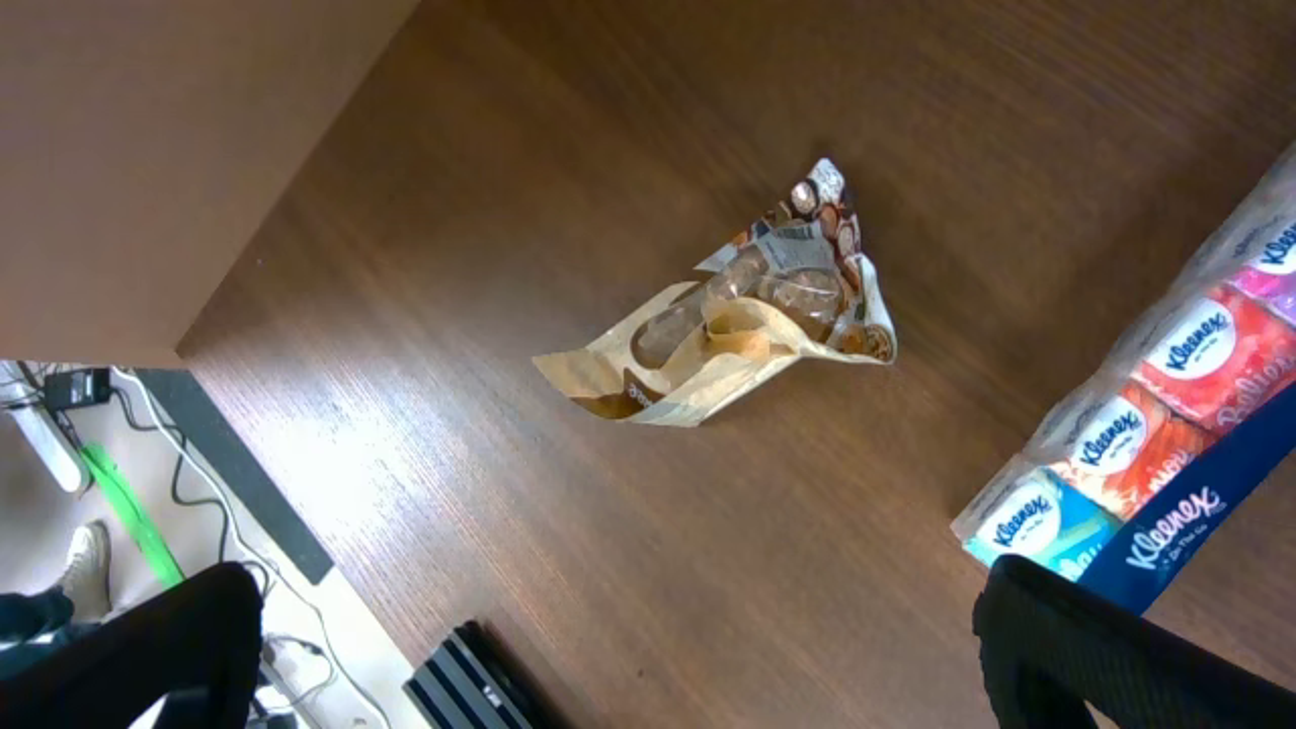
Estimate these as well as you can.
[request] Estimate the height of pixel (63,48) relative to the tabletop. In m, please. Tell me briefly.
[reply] Its height is 0.174 m.
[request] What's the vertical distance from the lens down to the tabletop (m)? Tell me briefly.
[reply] The camera is at 0.405 m.
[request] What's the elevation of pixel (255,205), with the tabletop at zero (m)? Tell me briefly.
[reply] It's 0.016 m up.
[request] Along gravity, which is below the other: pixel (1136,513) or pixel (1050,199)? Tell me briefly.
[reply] It's pixel (1050,199).
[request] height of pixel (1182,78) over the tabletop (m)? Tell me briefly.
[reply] Its height is 0.000 m.
